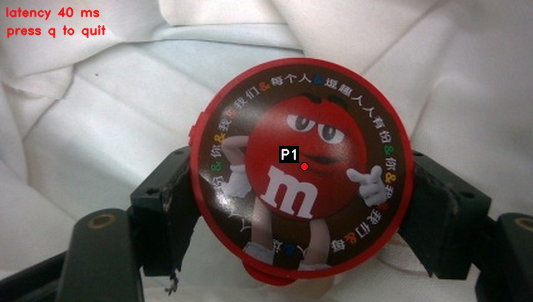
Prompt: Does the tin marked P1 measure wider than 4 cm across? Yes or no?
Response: yes

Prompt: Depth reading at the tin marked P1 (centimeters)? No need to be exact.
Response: 8

